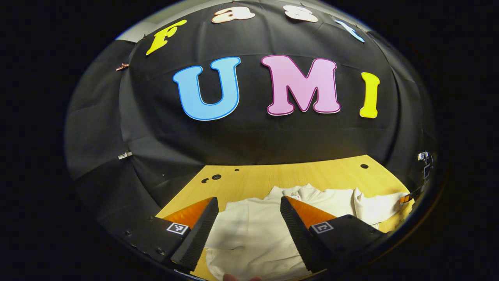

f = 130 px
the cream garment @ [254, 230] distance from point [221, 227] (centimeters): 11.1
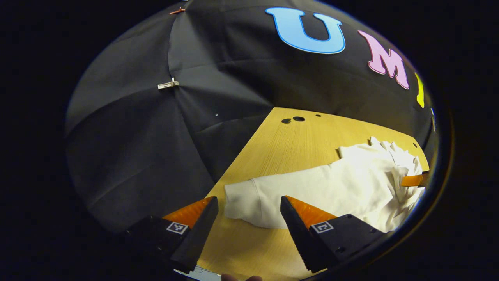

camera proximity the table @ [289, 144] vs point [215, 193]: point [215, 193]
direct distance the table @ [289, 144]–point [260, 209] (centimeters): 22.5
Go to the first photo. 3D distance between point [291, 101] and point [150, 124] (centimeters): 81.2
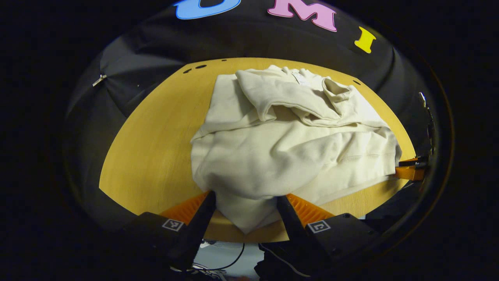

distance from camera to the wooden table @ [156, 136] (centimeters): 20.2
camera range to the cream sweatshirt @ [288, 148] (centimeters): 17.1
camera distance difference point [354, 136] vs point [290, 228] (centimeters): 7.8
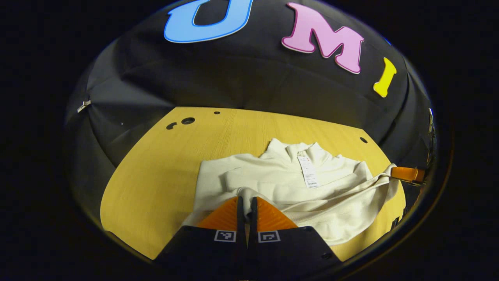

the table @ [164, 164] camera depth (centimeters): 26.1
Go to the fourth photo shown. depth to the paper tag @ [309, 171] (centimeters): 27.9
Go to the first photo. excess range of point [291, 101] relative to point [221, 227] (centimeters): 17.5
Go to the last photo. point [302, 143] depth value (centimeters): 36.2
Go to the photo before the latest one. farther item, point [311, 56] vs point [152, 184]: point [311, 56]
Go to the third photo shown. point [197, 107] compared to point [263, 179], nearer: point [263, 179]
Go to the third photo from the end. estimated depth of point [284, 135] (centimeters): 39.1
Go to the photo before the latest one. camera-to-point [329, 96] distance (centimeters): 20.7
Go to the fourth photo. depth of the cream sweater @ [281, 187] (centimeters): 23.6
